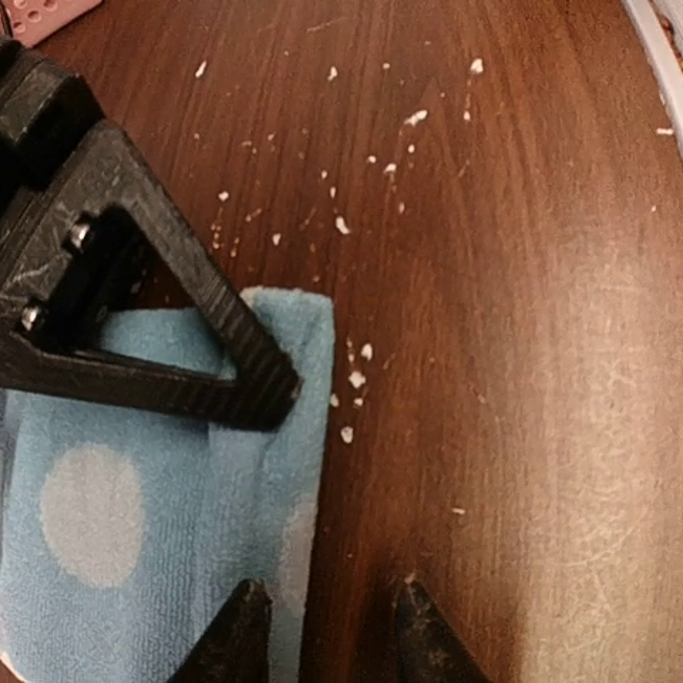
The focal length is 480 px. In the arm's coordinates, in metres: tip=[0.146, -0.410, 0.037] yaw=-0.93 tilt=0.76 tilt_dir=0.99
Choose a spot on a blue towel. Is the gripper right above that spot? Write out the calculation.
Blue towel: at (133, 515)
Spot straight below the gripper: (358, 583)
Gap right in the image ≈ -0.063 m
Gap up in the image ≈ 0.014 m
Image right, in the arm's axes = (cos(yaw), sin(yaw)) = (cos(-0.93), sin(-0.93)) = (0.598, -0.802)
Image up, in the arm's axes = (-sin(yaw), cos(yaw)) = (0.802, 0.598)
Move = gap right × image right + gap up × image up = -0.063 × (0.598, -0.802) + 0.014 × (0.802, 0.598) = (-0.026, 0.059) m
New position = tip + move = (0.146, -0.410) + (-0.026, 0.059) = (0.120, -0.351) m
Length of the move = √((-0.026)² + 0.059²) = 0.064 m
Lined up (within 0.02 m)? 0.064 ≥ 0.02, so no
